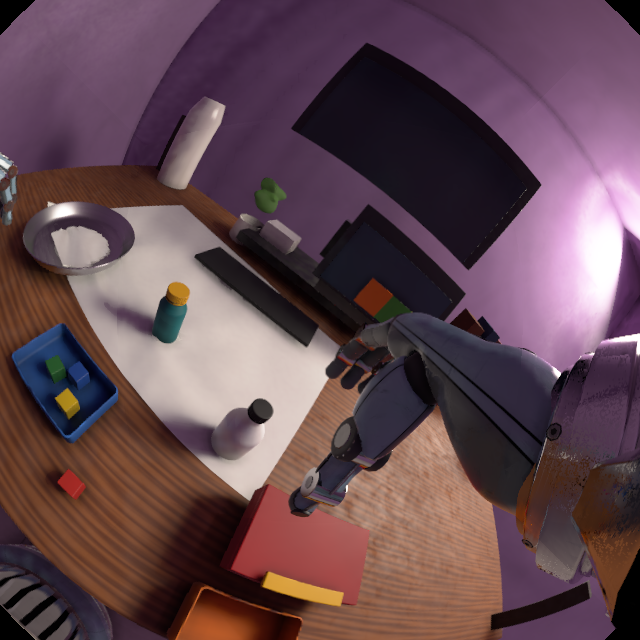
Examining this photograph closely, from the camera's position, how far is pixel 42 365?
232 millimetres

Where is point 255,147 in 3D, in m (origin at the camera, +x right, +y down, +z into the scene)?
(-0.401, -1.073, 1.324)

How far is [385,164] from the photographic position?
0.749 metres

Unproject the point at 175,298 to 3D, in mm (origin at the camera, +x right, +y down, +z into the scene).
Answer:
(-244, -36, 388)

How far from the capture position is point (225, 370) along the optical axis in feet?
1.636

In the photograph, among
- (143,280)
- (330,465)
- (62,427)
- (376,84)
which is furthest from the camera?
(376,84)

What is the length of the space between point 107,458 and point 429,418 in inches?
38.46

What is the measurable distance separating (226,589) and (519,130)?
2106mm

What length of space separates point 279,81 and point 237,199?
0.846 m

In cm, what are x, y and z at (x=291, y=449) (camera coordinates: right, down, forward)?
(-5.6, 25.2, 45.8)

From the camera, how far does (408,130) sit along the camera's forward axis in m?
0.676

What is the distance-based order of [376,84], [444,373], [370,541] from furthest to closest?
[376,84], [370,541], [444,373]

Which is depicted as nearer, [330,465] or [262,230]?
[330,465]

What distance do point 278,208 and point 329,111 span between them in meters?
0.821

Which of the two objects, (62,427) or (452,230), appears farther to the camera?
(452,230)

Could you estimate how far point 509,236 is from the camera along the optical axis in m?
1.201

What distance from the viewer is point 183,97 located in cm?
121.0

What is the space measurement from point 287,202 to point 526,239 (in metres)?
1.502

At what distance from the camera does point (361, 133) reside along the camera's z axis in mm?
718

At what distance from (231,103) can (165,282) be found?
1.498m

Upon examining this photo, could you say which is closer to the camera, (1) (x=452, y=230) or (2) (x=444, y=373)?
(2) (x=444, y=373)

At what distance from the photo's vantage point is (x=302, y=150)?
128.5 centimetres

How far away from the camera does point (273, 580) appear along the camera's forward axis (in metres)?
0.189
